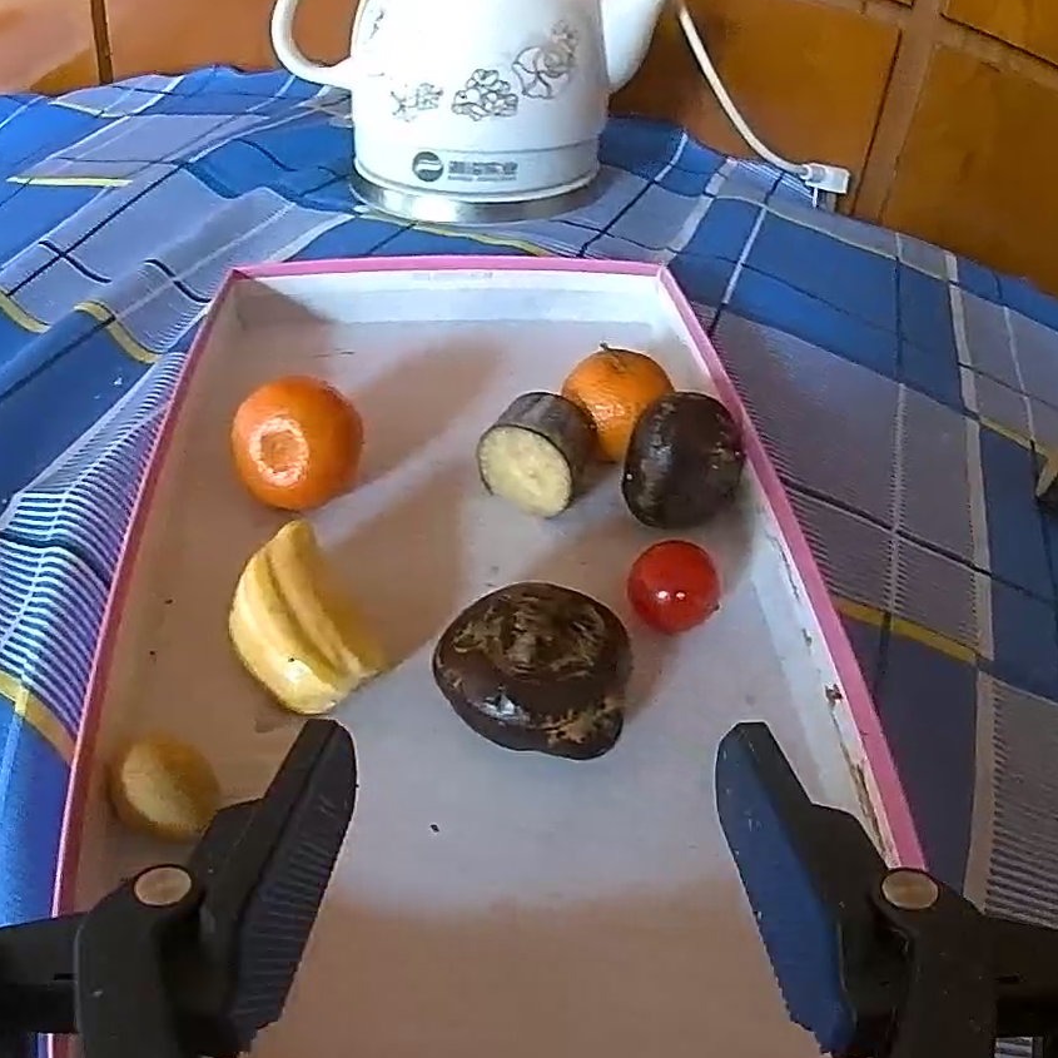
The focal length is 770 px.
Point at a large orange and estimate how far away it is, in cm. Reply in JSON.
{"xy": [298, 441], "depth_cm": 22.0}
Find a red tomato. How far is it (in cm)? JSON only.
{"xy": [674, 585], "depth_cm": 20.7}
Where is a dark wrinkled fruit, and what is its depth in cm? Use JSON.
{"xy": [534, 669], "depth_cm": 17.8}
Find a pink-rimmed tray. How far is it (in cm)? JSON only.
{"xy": [790, 545], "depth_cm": 21.4}
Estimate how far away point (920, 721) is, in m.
0.210
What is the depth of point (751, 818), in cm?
9.7
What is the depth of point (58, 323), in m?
0.284
